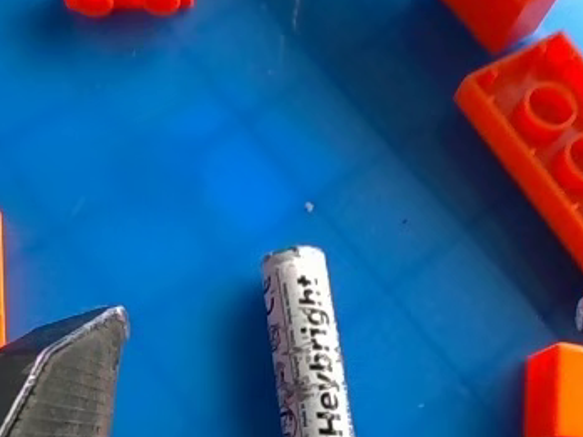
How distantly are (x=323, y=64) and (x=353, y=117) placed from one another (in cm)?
1.7

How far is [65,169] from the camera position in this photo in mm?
154

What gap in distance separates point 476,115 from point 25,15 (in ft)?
0.378

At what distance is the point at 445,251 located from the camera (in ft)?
0.500

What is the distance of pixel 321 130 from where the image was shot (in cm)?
16.4

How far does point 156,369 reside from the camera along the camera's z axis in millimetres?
136

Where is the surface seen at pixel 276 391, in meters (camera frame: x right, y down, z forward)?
(-0.003, 0.036, 0.136)

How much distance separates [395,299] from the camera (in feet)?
0.482

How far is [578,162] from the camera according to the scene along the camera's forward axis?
156 mm

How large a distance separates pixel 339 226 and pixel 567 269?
0.177ft

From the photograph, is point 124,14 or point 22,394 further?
point 124,14

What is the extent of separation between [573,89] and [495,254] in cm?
4.7

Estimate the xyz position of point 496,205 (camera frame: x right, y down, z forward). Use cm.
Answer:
(4.9, -0.3, 15.8)

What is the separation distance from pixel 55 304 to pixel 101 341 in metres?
0.054

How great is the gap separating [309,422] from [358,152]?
6.8 cm

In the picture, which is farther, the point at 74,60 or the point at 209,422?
the point at 74,60

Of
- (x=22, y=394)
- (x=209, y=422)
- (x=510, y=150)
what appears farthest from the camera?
(x=510, y=150)

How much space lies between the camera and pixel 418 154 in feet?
0.533

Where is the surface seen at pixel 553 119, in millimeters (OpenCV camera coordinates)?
(63, -24, 160)

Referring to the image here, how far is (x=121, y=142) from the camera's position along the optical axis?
0.158 metres

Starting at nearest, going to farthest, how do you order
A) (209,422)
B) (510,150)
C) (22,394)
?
(22,394), (209,422), (510,150)

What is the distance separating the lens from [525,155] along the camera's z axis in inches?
6.02

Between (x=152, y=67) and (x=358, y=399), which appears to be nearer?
(x=358, y=399)
